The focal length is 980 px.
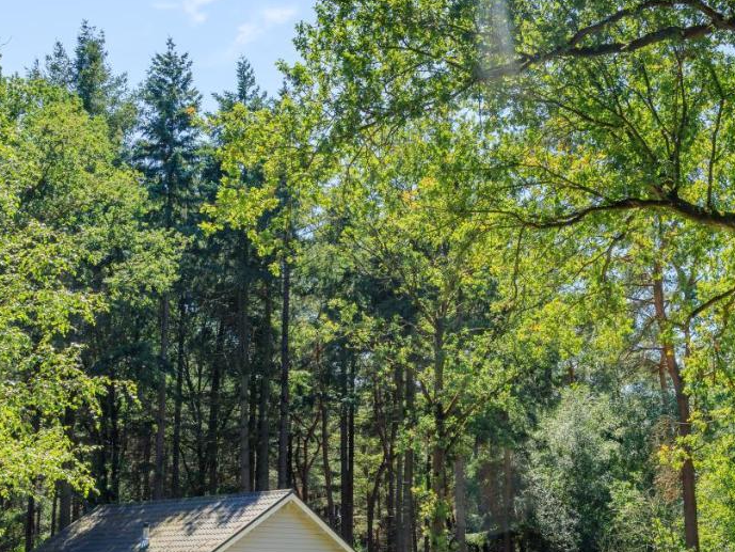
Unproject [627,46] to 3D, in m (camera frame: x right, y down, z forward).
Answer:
(3.24, -2.85, 12.09)

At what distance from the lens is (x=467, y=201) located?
14.4 m

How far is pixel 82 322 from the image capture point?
41.5 m

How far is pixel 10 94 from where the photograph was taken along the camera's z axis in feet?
123

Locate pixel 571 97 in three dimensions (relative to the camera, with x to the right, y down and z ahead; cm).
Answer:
(281, -245, 1340)

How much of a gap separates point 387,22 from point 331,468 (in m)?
50.3

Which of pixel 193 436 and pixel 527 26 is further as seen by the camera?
pixel 193 436

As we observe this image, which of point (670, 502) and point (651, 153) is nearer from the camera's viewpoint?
point (651, 153)

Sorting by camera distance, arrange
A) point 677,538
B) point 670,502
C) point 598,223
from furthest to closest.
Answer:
point 670,502 → point 677,538 → point 598,223

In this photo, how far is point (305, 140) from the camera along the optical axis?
1349 centimetres

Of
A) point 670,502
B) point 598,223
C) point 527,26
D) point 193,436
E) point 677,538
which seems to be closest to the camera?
point 527,26

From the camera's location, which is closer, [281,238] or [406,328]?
[281,238]

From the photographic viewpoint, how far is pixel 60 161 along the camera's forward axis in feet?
123

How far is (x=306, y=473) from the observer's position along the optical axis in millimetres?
52472

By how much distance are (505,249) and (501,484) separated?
28.6 metres

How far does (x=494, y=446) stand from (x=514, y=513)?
3689 mm

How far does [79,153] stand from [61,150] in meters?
0.70

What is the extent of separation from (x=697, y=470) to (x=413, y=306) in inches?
454

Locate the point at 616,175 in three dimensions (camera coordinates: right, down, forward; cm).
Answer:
(359, -145, 1393)

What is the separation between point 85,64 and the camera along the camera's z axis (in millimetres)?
49274

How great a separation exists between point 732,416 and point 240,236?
929 inches

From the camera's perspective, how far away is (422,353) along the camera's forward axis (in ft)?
97.3

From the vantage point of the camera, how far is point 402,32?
12632mm
